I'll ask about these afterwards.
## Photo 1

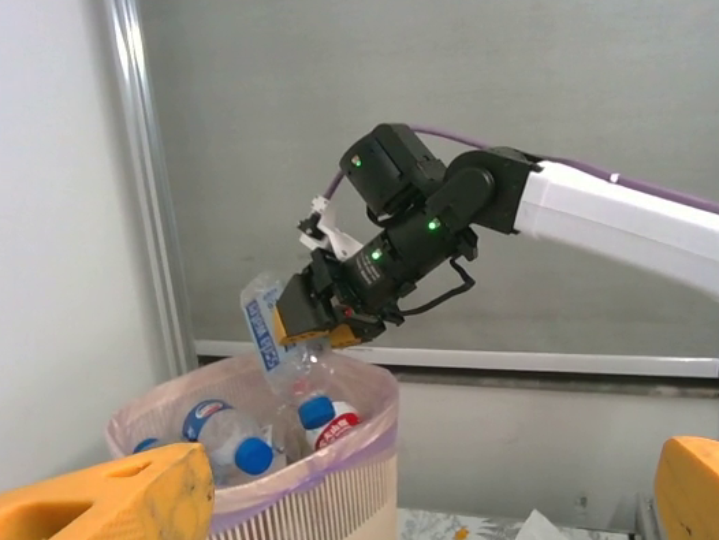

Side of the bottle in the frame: left.
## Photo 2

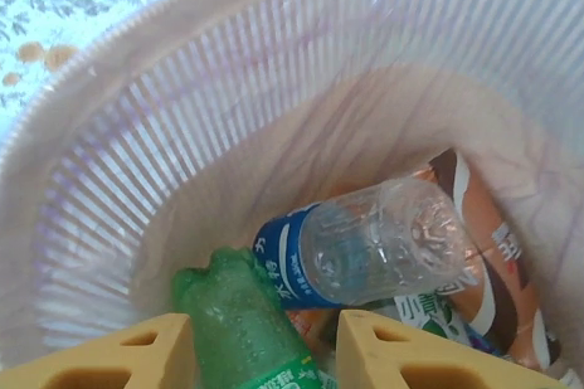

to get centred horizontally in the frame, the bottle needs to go left.
